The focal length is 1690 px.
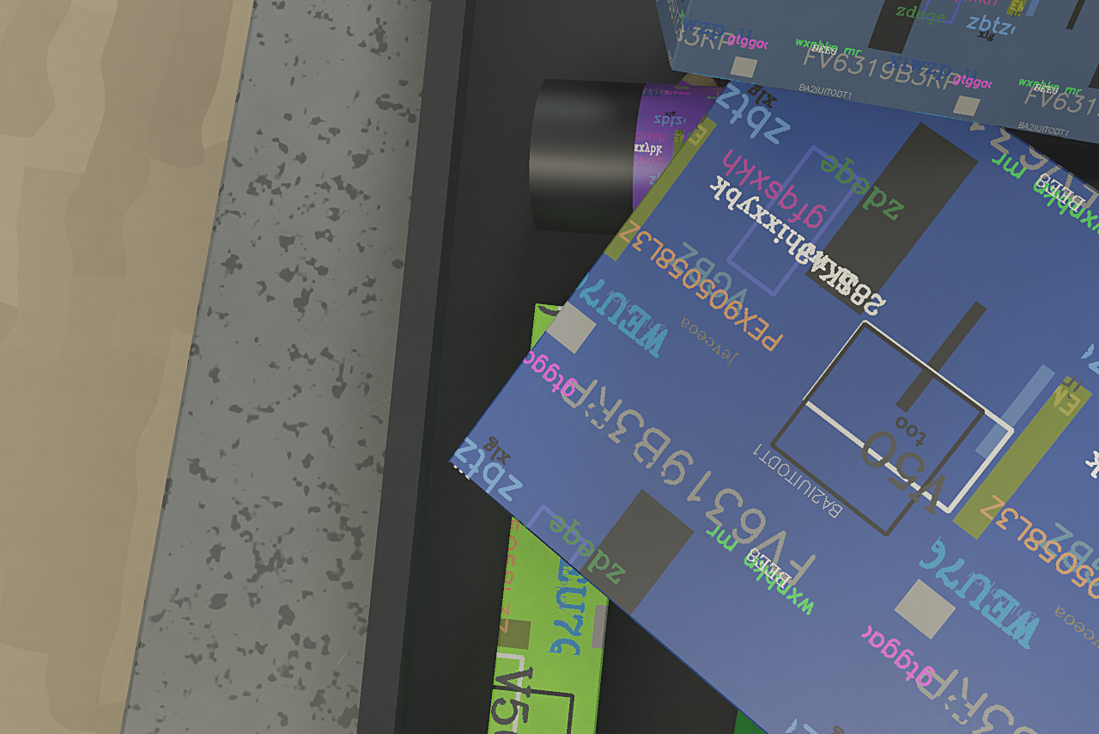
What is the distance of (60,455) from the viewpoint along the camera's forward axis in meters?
1.576

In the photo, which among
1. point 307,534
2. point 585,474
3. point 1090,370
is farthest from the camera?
point 307,534

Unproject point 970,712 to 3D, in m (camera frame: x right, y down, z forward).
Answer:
(0.134, 0.110, 0.539)

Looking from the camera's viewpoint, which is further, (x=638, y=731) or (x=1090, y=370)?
(x=638, y=731)

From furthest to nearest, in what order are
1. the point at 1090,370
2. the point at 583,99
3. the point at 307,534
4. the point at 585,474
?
1. the point at 307,534
2. the point at 583,99
3. the point at 585,474
4. the point at 1090,370

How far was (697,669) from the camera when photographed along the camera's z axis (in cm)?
56.9

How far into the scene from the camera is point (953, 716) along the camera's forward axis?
540 mm

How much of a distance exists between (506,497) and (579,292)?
0.076 metres

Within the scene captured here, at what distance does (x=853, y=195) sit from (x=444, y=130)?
6.47 inches

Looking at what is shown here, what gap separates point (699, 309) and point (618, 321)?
2.9 cm

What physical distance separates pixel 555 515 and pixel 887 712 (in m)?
0.130

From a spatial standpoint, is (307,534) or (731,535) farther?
(307,534)

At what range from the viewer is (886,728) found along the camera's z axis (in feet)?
1.794

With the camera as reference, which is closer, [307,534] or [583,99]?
[583,99]

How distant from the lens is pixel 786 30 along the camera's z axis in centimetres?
50.5

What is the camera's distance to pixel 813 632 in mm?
557

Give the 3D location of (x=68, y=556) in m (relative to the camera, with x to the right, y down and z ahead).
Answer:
(-0.444, 0.175, 1.560)

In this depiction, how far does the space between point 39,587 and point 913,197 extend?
46.64 inches

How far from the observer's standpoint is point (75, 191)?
1619 mm

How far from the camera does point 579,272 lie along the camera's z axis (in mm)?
708

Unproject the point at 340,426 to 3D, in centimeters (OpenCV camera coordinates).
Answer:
(-8.6, 2.5, 69.8)

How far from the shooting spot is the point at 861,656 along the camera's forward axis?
551mm

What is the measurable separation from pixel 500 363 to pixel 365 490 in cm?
7.6
